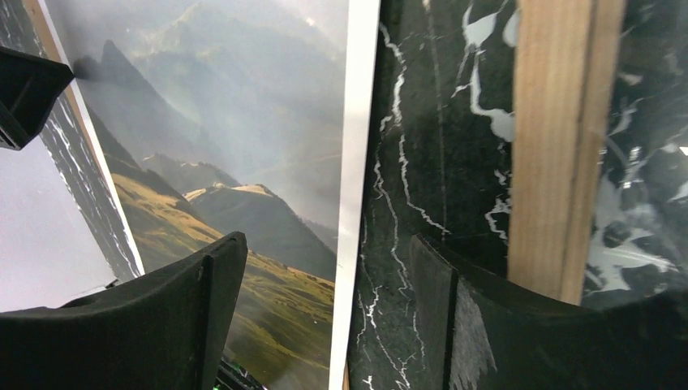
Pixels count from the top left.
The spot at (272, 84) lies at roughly 15.8cm from the camera.
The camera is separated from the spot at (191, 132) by 21.9cm.
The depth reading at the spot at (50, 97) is 26.3cm.
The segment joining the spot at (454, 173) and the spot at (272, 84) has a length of 8.9cm.
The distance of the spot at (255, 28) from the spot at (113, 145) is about 23.1cm.
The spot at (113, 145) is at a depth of 30.7cm.
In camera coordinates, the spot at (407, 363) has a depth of 19.8cm.
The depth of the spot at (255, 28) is 14.9cm.
